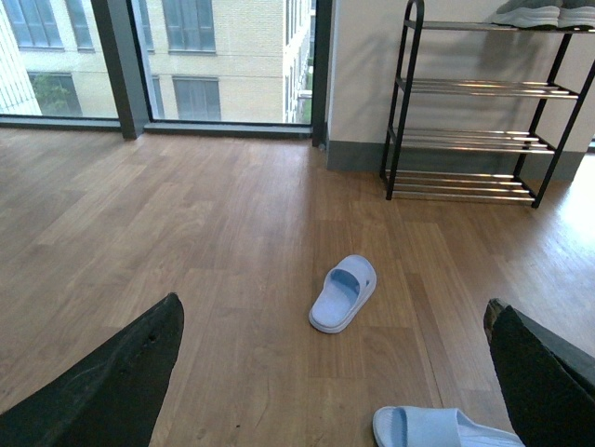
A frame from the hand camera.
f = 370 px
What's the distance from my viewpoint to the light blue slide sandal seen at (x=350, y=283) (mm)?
787 millimetres.
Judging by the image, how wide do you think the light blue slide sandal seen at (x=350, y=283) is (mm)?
95 millimetres.
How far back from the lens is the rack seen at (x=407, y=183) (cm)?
130 centimetres.
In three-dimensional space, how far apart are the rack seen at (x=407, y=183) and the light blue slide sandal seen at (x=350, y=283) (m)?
0.64 metres.
